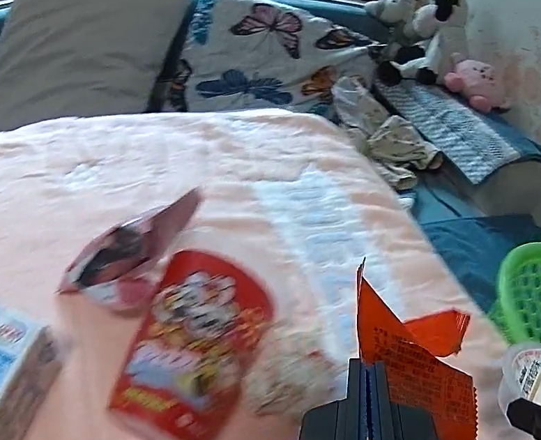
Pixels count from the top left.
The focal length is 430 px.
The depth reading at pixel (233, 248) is 36.9 cm.
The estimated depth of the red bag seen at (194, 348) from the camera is 21.4 cm.
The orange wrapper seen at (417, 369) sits 13.6 cm from the camera.
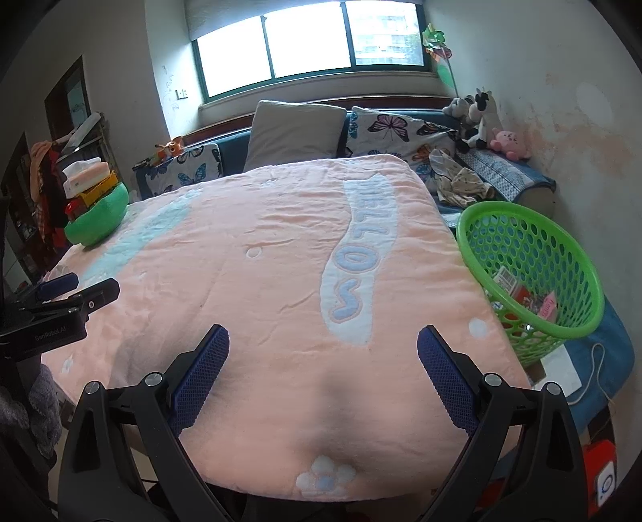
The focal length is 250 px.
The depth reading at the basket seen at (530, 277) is 35.3 cm.
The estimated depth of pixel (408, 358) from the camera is 19.2 cm.
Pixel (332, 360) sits 20.4 cm from the camera.
